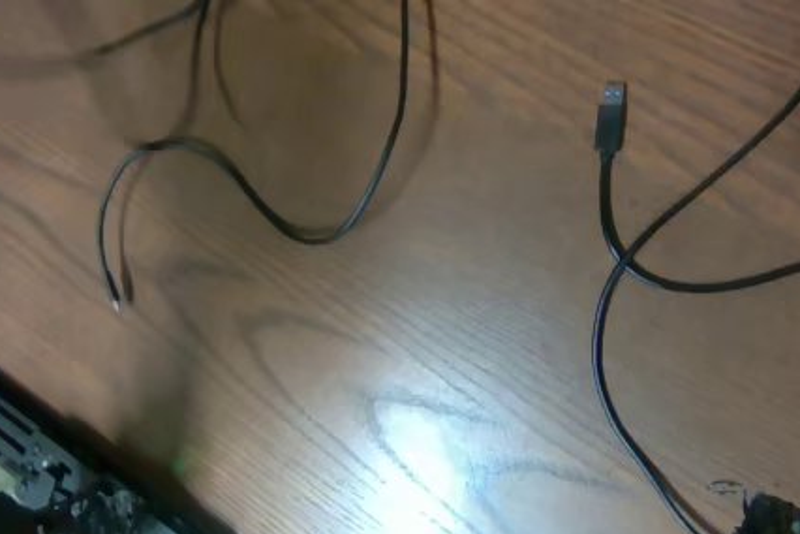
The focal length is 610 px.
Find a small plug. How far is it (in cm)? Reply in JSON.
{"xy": [615, 106], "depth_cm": 36.7}
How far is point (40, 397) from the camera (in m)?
0.548
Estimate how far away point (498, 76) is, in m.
0.393
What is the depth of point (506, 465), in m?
0.411
